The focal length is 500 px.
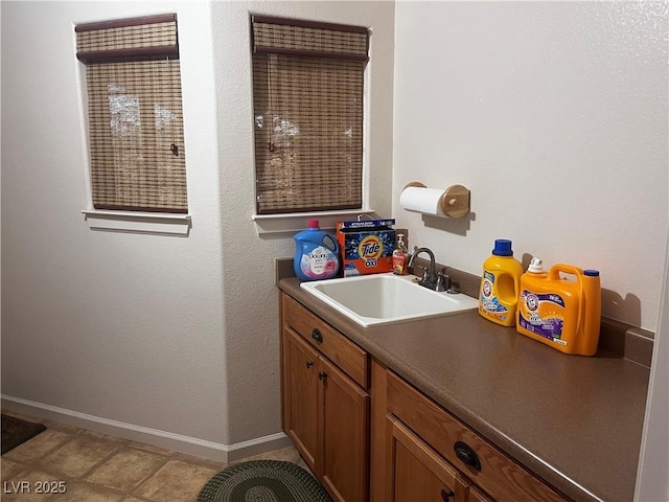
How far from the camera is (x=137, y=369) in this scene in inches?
94.0

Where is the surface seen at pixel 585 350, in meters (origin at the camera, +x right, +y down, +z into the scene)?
(0.65, 0.26, 1.31)

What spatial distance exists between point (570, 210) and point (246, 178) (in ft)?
4.13

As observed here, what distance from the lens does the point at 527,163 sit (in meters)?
1.58

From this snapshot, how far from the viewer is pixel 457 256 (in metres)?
1.96

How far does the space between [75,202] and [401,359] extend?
1.81 metres

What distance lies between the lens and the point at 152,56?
2.12 metres

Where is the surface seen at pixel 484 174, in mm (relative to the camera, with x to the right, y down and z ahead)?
(529, -271, 1771)

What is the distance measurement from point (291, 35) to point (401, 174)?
761 mm

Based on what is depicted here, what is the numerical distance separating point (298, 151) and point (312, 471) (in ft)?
4.43

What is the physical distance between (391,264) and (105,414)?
161 cm

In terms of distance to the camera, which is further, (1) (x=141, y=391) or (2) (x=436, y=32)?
(1) (x=141, y=391)

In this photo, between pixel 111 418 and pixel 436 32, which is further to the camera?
pixel 111 418

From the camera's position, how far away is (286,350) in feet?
7.27

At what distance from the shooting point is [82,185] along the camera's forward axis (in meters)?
2.32

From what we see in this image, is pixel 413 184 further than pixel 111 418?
No

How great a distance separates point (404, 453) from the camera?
53.1 inches

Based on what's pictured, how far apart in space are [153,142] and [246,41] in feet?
1.96

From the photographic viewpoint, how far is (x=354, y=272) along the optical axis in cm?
219

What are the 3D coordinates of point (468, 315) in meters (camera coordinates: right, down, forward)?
(0.45, 0.21, 1.67)

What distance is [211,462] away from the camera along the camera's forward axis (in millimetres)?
2285
